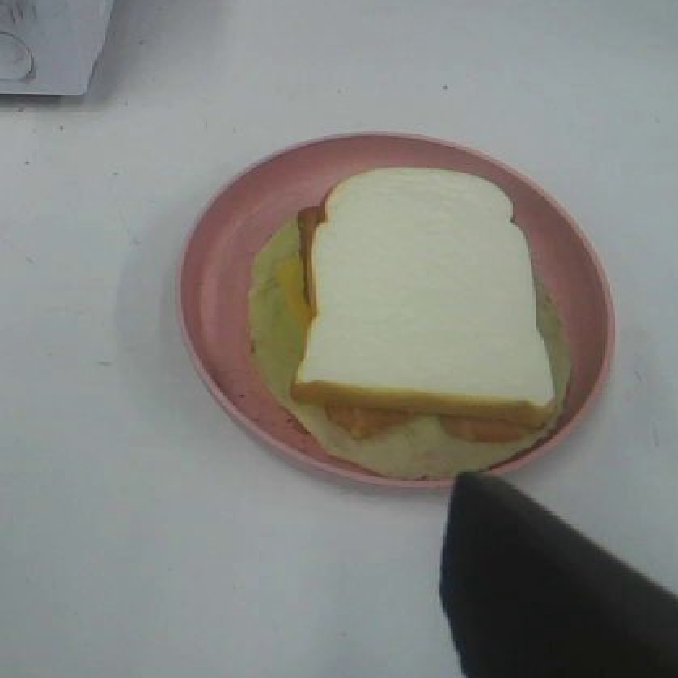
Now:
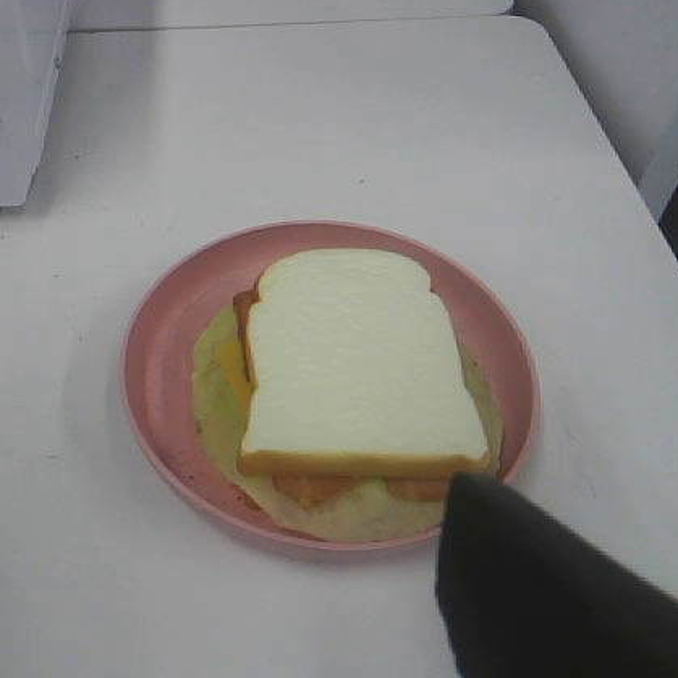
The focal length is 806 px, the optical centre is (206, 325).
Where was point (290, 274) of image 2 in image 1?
[361, 194]
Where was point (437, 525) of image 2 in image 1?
[491, 467]
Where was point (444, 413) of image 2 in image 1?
[511, 355]
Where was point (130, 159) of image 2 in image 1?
[197, 49]
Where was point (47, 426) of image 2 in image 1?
[100, 332]
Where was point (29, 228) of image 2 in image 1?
[89, 121]
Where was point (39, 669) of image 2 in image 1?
[83, 570]
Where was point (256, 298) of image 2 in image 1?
[323, 218]
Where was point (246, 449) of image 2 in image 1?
[301, 378]
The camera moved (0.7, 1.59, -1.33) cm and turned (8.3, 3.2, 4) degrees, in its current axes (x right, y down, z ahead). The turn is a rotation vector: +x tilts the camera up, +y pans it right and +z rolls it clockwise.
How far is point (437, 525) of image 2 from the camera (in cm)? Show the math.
Match in image 1: (491, 467)
Lens distortion: small
Corrected for the turn = (491, 467) rotated by (-8.3, -3.2, -4) degrees = (464, 568)
Parallax in y = 568 − 525 = 43 px
Pixels from centre = 568 − 325 = 243 px
Depth = (focal length × move down − pixels from centre × move ahead) ÷ parallax = (806 × 1.59 − 243 × (-1.33)) ÷ 43 = (1281.54 − (-323.19)) ÷ 43 = 1604.73 ÷ 43 = 37.3 cm
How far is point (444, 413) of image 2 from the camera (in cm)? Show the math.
Match in image 1: (511, 355)
Lens distortion: small
Corrected for the turn = (511, 355) rotated by (-8.3, -3.2, -4) degrees = (470, 452)
Parallax in y = 452 − 413 = 39 px
Pixels from centre = 452 − 325 = 127 px
Depth = (focal length × move down − pixels from centre × move ahead) ÷ parallax = (806 × 1.59 − 127 × (-1.33)) ÷ 39 = (1281.54 − (-168.91)) ÷ 39 = 1450.45 ÷ 39 = 37.2 cm
